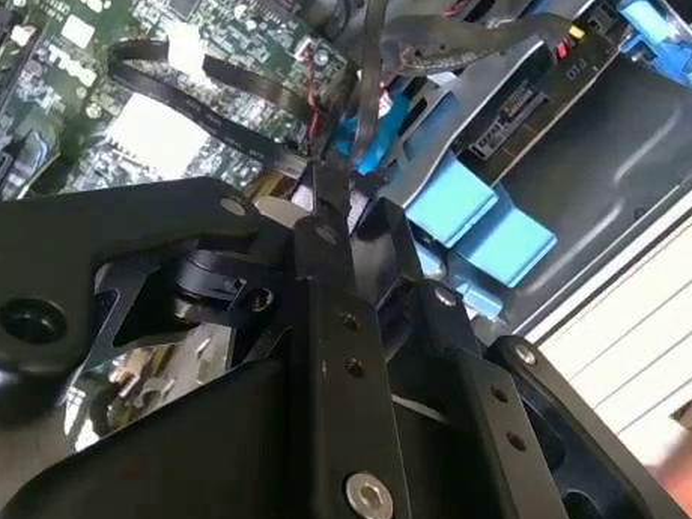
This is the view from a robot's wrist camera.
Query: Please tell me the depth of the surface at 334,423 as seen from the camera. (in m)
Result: 0.07 m.
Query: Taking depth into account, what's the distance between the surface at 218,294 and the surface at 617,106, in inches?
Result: 9 in.
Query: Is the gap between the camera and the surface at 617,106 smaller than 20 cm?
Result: No.
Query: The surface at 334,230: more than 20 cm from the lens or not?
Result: No.
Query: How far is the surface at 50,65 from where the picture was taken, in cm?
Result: 30 cm.
